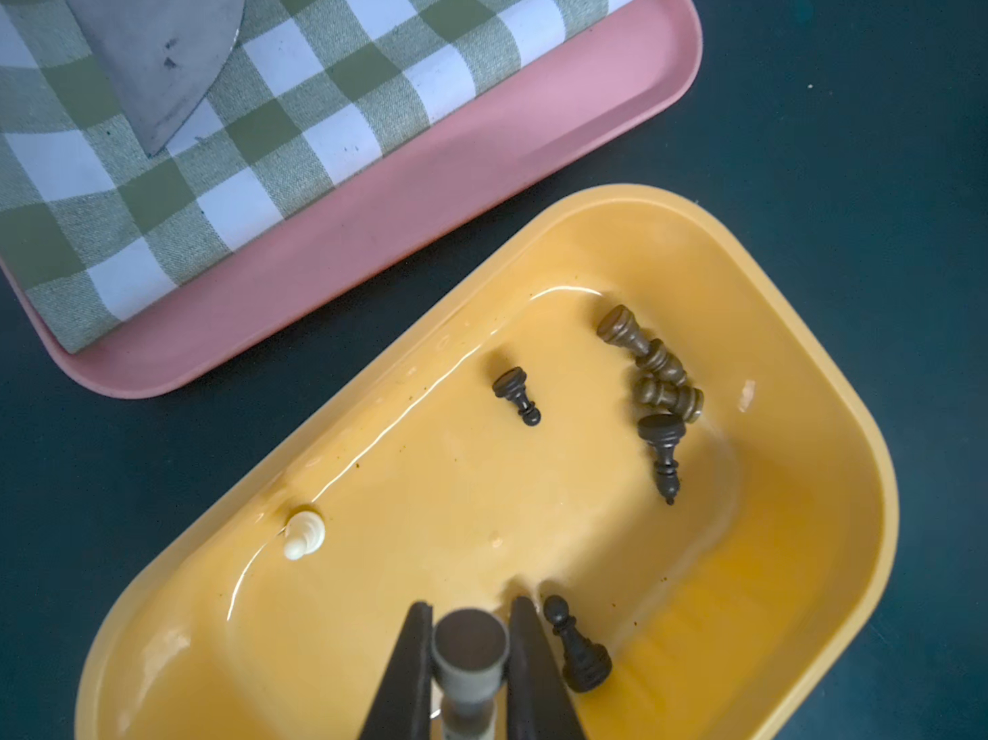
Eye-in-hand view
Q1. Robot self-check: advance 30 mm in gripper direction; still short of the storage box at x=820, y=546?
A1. Yes.

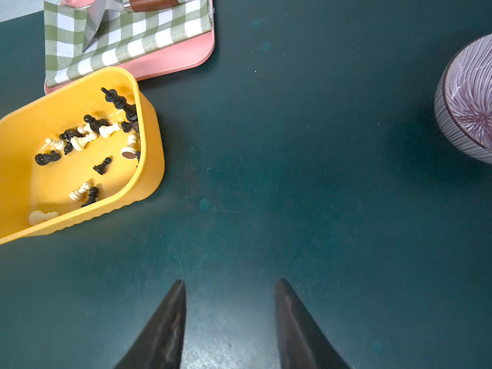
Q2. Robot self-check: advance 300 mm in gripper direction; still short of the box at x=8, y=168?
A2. No.

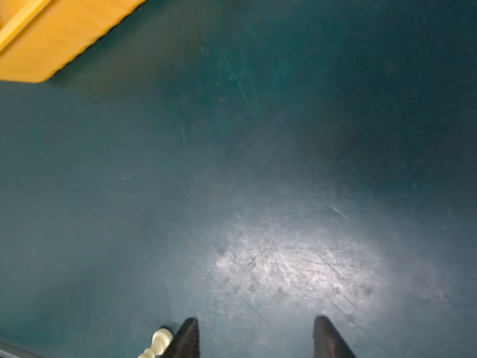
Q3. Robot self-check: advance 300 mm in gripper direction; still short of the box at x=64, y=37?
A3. No.

